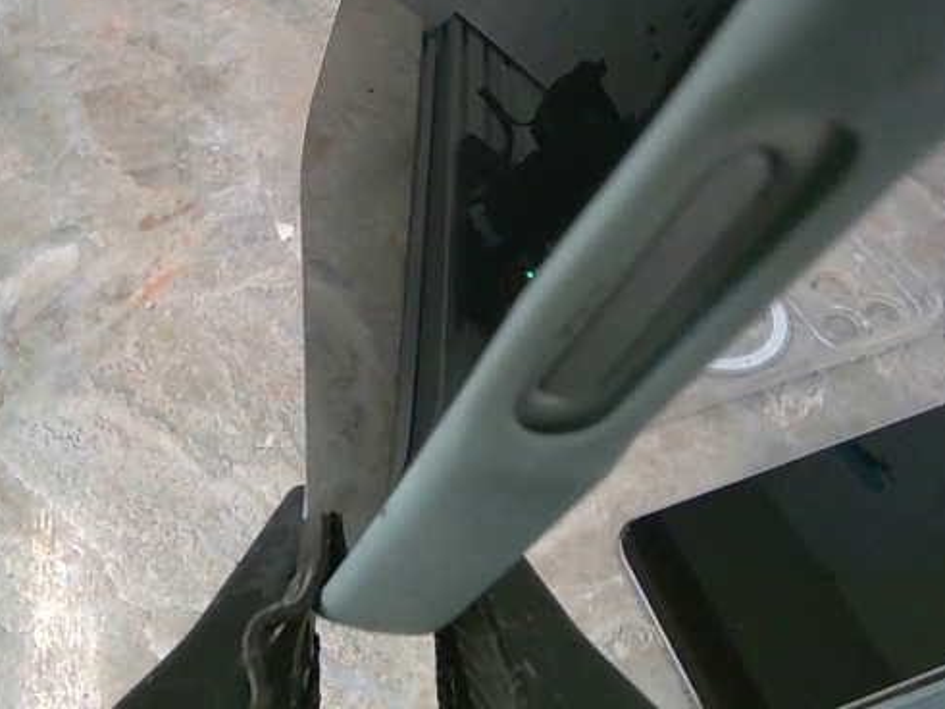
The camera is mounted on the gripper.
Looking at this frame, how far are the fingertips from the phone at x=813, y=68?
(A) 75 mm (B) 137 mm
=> A
